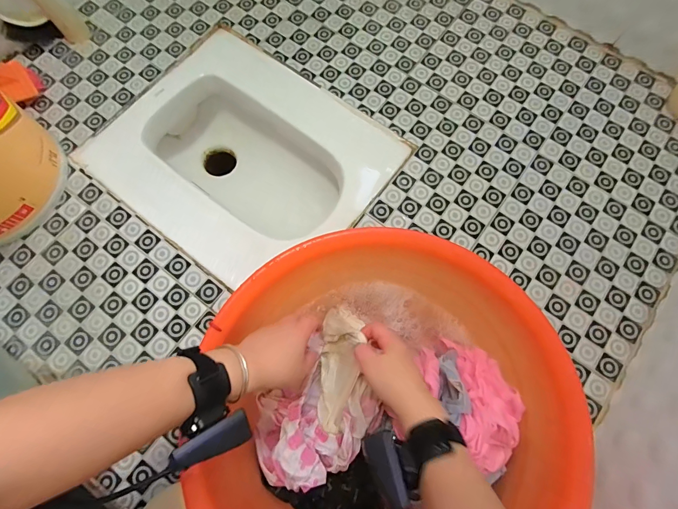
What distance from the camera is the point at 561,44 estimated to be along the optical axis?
2.483 ft

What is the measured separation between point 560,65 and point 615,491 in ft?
2.55

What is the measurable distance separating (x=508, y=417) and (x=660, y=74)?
0.80 meters

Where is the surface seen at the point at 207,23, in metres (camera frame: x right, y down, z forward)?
(-0.292, -0.510, 0.766)

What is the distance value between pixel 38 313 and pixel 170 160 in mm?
402

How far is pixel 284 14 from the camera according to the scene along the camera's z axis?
77.7 cm

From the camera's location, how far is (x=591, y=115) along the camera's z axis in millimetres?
706

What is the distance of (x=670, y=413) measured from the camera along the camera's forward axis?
1.478 feet

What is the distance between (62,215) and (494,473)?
834 millimetres

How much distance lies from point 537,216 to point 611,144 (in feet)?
0.77

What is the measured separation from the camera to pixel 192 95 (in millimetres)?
732

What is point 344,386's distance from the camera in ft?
1.63

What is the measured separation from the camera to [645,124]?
2.318ft

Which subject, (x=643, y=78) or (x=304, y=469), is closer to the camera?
(x=304, y=469)

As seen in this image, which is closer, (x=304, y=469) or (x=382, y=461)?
(x=382, y=461)

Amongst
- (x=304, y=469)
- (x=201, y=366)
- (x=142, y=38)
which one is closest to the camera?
(x=201, y=366)

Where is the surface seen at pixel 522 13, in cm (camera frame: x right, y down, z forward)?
(41.3, -54.0, 77.8)

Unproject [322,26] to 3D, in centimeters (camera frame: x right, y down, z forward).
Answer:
(-3.6, -50.3, 76.6)

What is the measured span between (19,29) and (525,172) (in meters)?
1.06

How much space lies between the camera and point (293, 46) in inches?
29.73

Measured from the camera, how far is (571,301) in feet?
1.96

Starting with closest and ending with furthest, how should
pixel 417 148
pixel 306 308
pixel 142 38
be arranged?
pixel 306 308
pixel 417 148
pixel 142 38

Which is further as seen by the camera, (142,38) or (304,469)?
(142,38)
